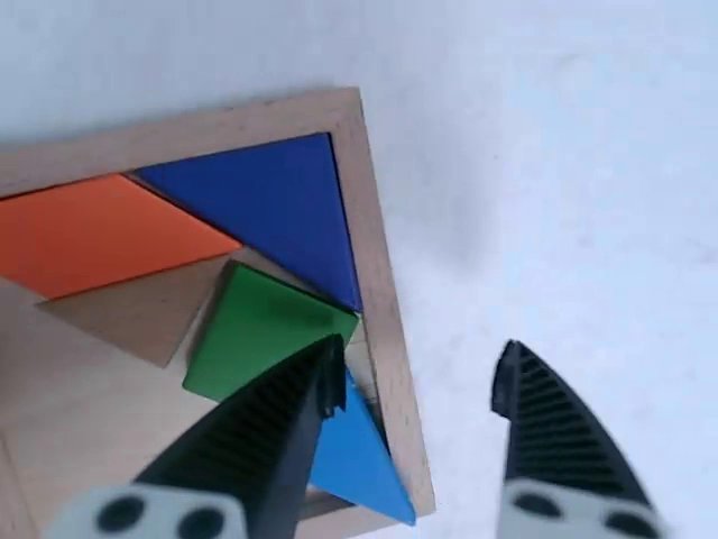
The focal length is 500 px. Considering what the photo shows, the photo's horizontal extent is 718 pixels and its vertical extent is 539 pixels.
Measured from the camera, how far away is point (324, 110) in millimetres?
137

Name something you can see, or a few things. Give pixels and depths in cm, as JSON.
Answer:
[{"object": "tray", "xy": [375, 258], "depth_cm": 14.5}, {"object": "green square", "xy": [254, 327], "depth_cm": 14.0}, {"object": "light blue triangle", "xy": [359, 455], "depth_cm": 15.0}]

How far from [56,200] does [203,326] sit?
0.048m

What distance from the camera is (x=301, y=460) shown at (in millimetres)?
101

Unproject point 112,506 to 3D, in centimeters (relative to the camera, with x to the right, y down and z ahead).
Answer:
(-3.8, 3.4, 7.4)

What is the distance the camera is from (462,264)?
152 mm

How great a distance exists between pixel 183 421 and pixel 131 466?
0.062ft

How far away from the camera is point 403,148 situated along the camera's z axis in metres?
0.143

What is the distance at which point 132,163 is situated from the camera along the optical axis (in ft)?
0.428

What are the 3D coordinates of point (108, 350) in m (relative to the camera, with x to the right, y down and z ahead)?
(-0.072, 0.022, 0.138)

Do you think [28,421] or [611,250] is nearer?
[28,421]

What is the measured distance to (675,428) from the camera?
173mm

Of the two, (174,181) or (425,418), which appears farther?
(425,418)

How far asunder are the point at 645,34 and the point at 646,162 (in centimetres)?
3.7

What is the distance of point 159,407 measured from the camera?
0.142 meters

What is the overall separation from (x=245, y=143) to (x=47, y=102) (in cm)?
4.8

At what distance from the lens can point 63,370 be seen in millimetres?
137
